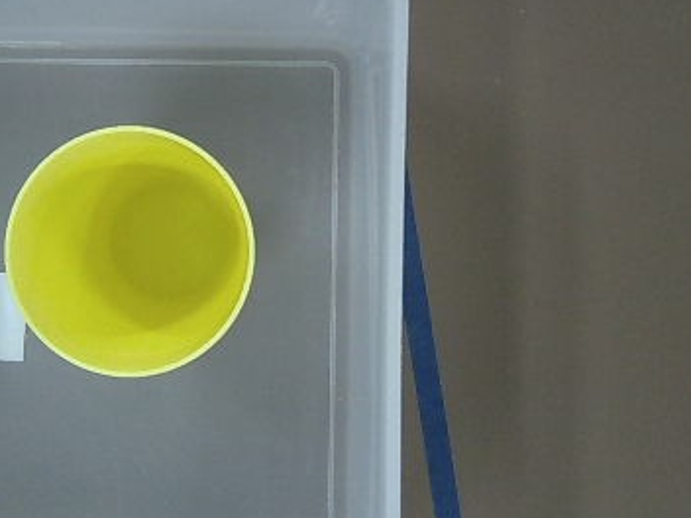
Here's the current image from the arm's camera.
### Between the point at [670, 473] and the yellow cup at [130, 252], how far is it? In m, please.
0.226 m

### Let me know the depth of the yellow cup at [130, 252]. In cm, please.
35.2 cm

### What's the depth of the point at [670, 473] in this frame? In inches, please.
14.6 in

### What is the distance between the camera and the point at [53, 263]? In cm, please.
30.4 cm

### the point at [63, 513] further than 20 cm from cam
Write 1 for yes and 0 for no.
1

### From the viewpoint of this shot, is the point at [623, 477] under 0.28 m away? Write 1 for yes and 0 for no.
0

